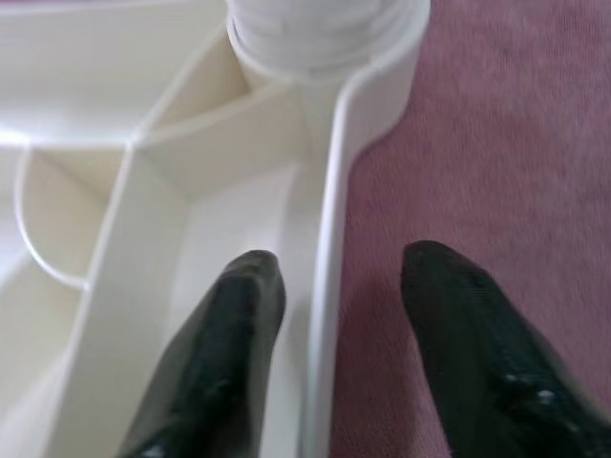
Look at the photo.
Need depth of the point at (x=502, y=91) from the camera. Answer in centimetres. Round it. Around 13 centimetres.
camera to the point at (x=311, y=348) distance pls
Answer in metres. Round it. 0.11 metres from the camera.
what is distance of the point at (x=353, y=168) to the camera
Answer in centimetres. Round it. Looks like 13 centimetres.
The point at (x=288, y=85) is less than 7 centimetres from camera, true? no
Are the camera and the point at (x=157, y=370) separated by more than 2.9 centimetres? yes
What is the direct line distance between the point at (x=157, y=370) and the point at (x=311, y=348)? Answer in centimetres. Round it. Around 5 centimetres.
